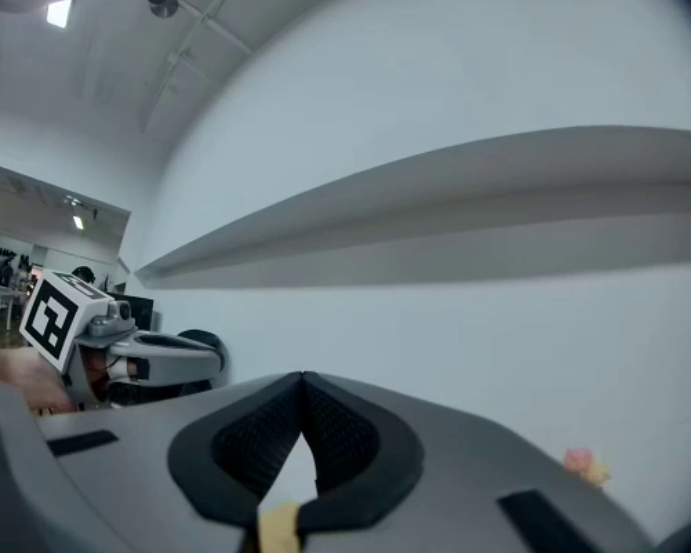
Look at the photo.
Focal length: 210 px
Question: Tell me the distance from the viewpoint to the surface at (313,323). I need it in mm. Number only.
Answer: 496

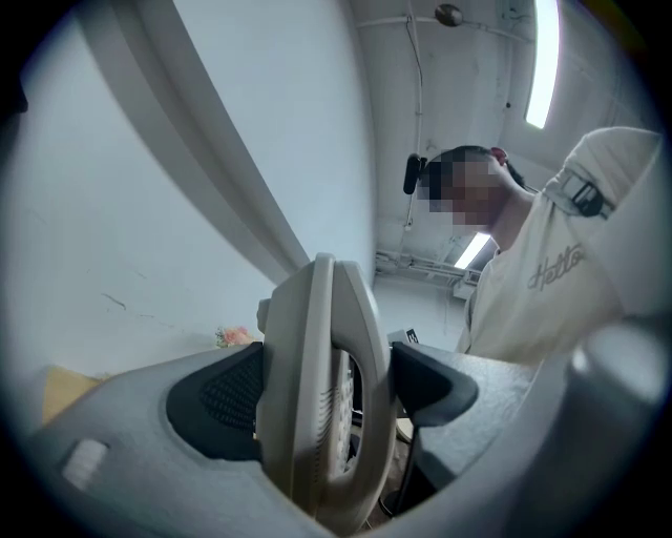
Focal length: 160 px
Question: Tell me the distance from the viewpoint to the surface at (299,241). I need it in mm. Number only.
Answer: 641

